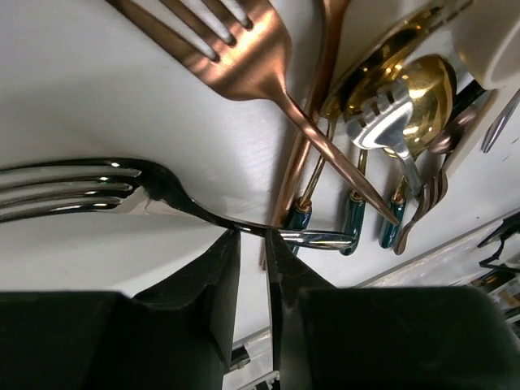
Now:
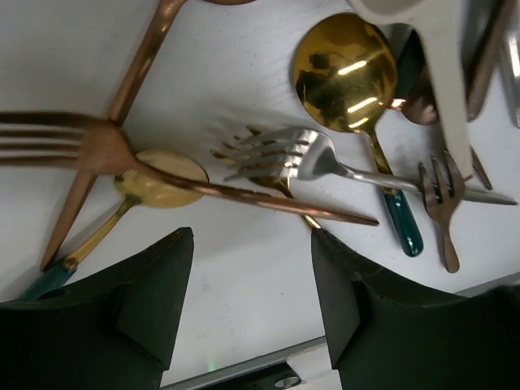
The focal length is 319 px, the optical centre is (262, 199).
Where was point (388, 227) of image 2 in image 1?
[373, 227]
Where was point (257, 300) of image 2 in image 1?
[247, 300]
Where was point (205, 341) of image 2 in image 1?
hidden
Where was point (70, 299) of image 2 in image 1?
on the gripper
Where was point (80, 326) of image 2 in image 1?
on the gripper
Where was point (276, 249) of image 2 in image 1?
hidden
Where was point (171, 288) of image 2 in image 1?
on the gripper
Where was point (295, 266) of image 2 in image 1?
hidden
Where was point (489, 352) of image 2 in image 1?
on the gripper
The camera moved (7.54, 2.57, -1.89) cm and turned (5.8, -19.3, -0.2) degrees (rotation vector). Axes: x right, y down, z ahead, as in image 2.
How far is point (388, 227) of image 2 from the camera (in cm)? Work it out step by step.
Match in image 1: (373, 227)
Lens distortion: small
Corrected for the turn = (373, 227) rotated by (-5.8, 19.3, 0.2) degrees = (519, 270)
Parallax in x = 519 - 388 = 131 px
Pixels from centre = 519 - 262 = 257 px
Depth = (focal length * move right - pixels from centre * move ahead) / parallax = (319 * 7.54 - 257 * (-1.89)) / 131 = (2405.26 - (-485.73)) / 131 = 2890.99 / 131 = 22.1 cm
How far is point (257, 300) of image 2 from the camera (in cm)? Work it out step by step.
Match in image 1: (247, 300)
Lens distortion: small
Corrected for the turn = (247, 300) rotated by (-5.8, 19.3, 0.2) degrees = (358, 343)
Parallax in x = 358 - 257 = 101 px
Pixels from centre = 358 - 262 = 96 px
Depth = (focal length * move right - pixels from centre * move ahead) / parallax = (319 * 7.54 - 96 * (-1.89)) / 101 = (2405.26 - (-181.44)) / 101 = 2586.7 / 101 = 25.6 cm
